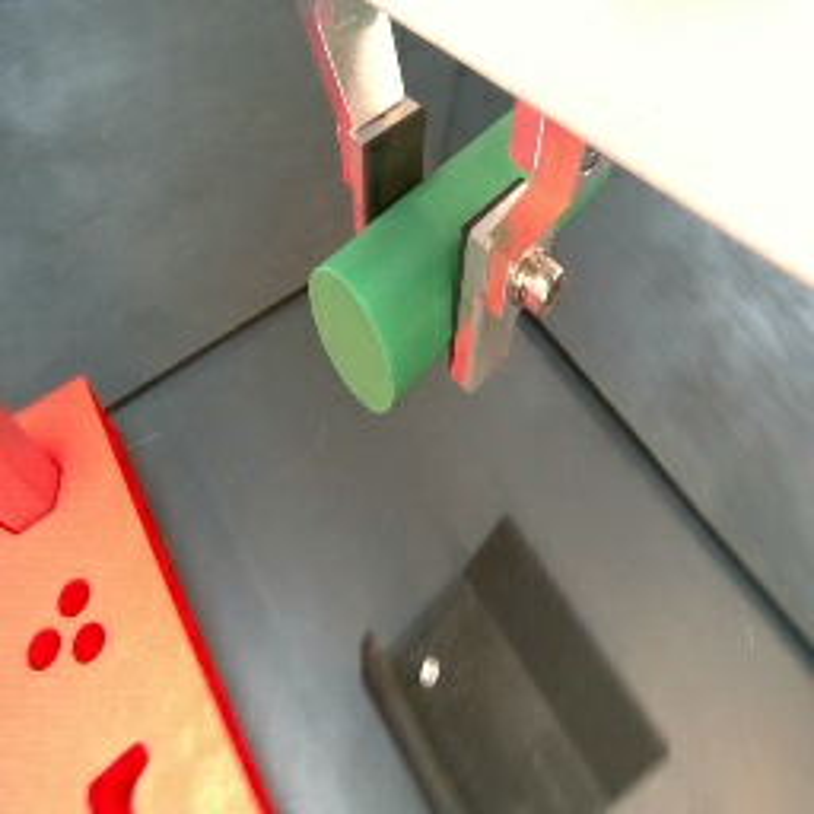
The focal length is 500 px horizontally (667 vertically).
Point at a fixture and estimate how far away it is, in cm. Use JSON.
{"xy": [526, 685], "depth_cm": 28.2}
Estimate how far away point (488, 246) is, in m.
0.111
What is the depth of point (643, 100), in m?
0.065
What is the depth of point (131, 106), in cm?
31.8
